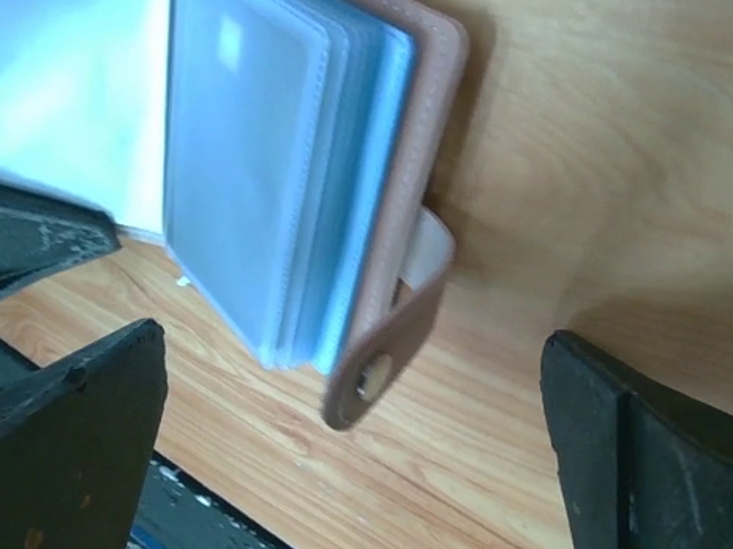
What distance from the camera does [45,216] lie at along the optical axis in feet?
0.659

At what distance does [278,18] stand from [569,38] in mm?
58

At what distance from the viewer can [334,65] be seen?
131 millimetres

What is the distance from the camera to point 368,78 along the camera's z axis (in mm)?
135

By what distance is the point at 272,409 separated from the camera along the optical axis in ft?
0.758

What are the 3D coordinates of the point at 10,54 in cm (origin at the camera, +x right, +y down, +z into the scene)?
(-9.0, -5.6, 17.1)

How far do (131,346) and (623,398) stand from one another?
3.51 inches

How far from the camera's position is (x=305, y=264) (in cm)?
16.0

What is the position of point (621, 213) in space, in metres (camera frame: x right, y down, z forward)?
(0.049, -0.012, 0.129)

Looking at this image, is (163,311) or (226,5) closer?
(226,5)

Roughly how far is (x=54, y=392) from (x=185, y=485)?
20.5 centimetres

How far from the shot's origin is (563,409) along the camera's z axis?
12.9cm

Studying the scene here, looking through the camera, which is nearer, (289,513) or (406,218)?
(406,218)

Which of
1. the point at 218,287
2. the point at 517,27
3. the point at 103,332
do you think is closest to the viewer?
the point at 517,27

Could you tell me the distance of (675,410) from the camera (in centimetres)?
9.3

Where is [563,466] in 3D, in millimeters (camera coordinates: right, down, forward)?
(38, 37, 132)

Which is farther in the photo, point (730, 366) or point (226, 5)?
point (226, 5)

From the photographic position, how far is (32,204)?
201 millimetres

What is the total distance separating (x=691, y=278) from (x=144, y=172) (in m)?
0.147

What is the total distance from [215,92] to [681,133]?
10.3 cm

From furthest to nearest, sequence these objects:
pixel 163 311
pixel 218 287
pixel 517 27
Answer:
pixel 163 311 → pixel 218 287 → pixel 517 27

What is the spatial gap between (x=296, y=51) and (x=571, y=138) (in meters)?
0.057

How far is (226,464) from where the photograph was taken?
10.49 inches
